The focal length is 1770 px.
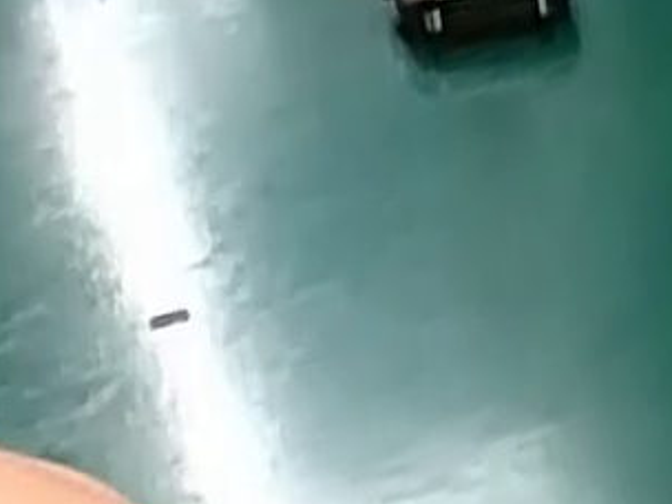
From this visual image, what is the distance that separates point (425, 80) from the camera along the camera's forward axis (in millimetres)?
360

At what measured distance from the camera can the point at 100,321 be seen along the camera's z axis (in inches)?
11.64

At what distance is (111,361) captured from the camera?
0.940ft

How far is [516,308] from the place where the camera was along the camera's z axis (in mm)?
770

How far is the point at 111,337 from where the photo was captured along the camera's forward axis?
0.955 feet

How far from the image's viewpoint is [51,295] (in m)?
0.306

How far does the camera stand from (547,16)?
0.360m
